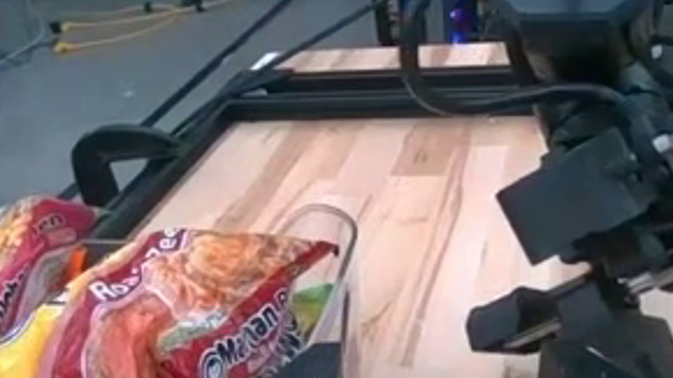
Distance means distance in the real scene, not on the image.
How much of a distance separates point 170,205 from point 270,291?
1.100 feet

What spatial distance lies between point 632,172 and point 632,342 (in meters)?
0.08

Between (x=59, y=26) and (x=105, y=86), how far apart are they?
3.841 feet

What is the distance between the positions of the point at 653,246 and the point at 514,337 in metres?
0.08

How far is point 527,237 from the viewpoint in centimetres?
28.1

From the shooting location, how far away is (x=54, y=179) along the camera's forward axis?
112.39 inches

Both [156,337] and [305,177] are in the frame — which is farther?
[305,177]

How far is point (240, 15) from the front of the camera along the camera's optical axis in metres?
4.32

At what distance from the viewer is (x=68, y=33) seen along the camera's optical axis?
451.7 centimetres

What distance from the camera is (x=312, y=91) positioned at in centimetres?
76.0

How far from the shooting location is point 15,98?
12.366 feet

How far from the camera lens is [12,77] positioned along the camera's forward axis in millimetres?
4048

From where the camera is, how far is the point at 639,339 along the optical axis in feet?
1.00

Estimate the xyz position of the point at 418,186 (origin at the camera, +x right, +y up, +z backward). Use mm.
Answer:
(64, 1, -577)

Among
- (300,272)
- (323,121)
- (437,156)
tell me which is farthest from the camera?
(323,121)

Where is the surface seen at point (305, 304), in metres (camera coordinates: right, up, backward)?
(-0.013, -0.050, -0.323)

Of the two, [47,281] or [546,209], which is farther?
[47,281]

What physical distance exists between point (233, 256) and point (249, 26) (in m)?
3.90

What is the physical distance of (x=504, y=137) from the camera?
0.62m

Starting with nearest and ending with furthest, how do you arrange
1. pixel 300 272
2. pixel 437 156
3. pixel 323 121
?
pixel 300 272
pixel 437 156
pixel 323 121

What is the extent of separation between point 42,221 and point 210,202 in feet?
0.83

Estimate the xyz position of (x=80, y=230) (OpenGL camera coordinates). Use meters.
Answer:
(-0.125, -0.021, -0.377)
